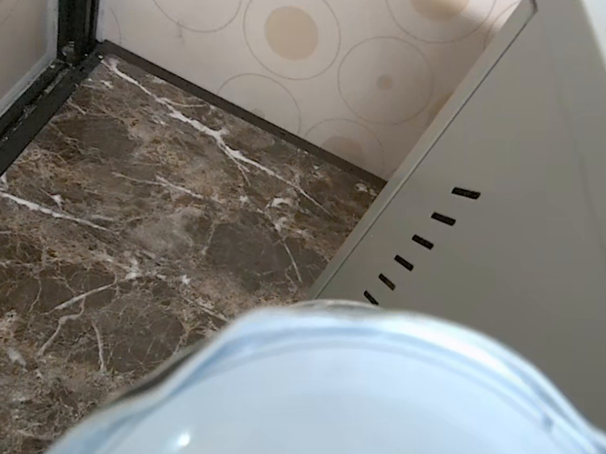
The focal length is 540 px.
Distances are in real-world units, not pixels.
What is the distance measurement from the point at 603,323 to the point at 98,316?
0.38 m

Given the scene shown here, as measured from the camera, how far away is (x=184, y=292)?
469mm

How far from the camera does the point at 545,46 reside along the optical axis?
0.709 feet

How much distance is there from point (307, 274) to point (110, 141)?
221 mm

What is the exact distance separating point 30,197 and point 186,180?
0.13m

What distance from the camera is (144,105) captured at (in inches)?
22.02

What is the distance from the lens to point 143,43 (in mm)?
608

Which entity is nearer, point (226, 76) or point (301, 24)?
point (301, 24)

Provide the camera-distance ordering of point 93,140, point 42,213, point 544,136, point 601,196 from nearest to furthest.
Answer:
point 601,196
point 544,136
point 42,213
point 93,140

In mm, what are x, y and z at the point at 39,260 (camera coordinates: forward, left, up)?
(439, 204, -23)

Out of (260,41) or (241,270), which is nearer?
(241,270)

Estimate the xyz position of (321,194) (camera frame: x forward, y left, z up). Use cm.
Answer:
(58.4, -2.1, 3.4)

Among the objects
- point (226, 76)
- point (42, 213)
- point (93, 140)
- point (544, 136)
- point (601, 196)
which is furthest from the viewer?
point (226, 76)

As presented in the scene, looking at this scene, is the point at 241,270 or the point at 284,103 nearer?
the point at 241,270

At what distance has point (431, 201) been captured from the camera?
28.2 centimetres

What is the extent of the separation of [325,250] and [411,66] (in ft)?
0.66

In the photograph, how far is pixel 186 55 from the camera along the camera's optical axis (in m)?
0.61

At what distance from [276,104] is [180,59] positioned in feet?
0.38

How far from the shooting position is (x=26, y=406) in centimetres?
38.6

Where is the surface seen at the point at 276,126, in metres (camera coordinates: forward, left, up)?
(0.636, 0.030, 0.112)

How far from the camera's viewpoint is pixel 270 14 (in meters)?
0.55

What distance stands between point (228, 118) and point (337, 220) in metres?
0.16

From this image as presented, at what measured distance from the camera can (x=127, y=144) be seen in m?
0.53
